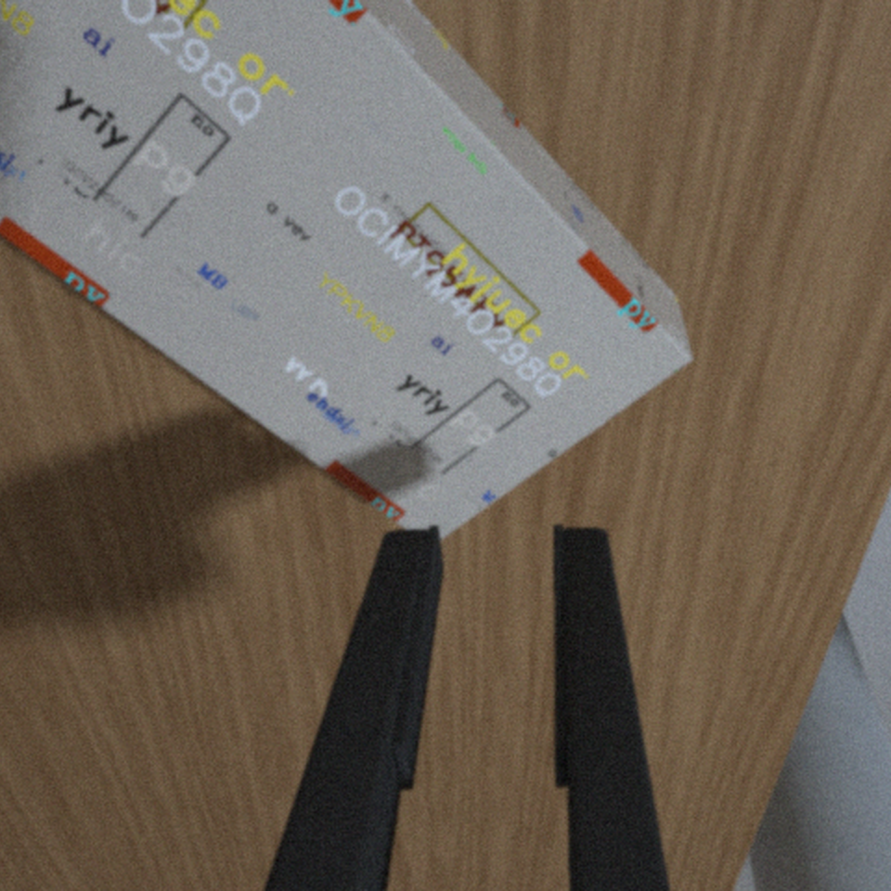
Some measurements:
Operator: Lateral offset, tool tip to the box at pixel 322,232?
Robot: 0.031 meters left.
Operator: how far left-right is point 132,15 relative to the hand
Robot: 0.054 meters left.
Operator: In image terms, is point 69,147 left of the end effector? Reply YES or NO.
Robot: YES.
